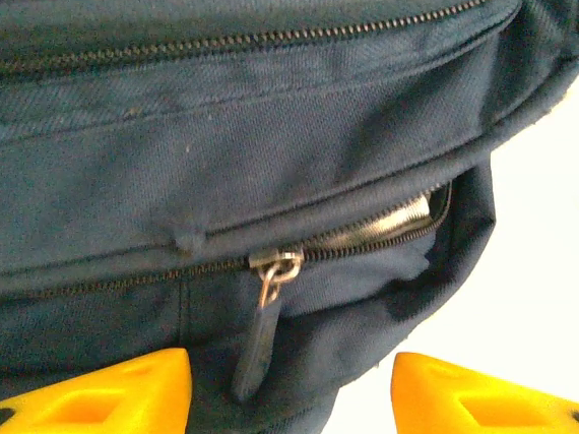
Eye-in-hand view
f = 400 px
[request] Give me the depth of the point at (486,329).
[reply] 10.7 inches.
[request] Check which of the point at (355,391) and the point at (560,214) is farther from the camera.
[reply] The point at (560,214).
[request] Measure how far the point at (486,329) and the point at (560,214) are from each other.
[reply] 5.9 inches.
